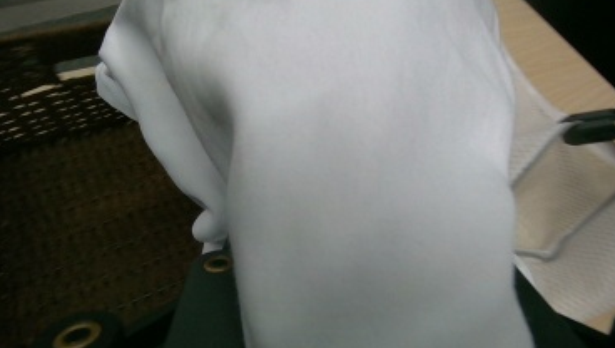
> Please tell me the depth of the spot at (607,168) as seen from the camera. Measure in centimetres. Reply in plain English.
Measured from the camera, the spot at (607,168) is 45.8 cm away.
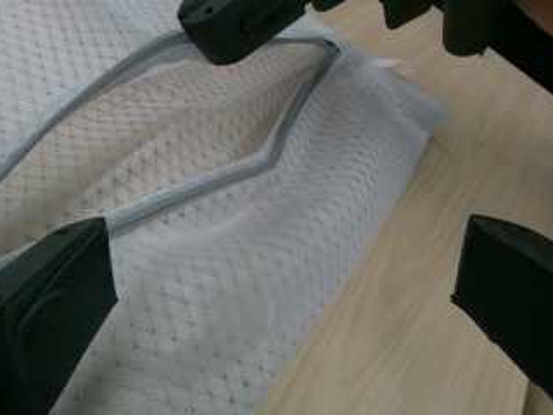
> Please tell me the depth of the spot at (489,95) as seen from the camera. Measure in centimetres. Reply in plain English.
Measured from the camera, the spot at (489,95) is 32.4 cm away.
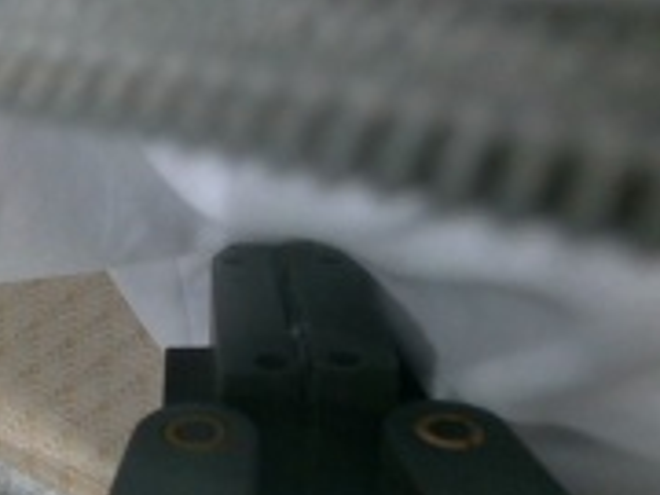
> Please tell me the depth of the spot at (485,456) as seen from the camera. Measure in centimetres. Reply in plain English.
Measured from the camera, the spot at (485,456) is 7.0 cm away.
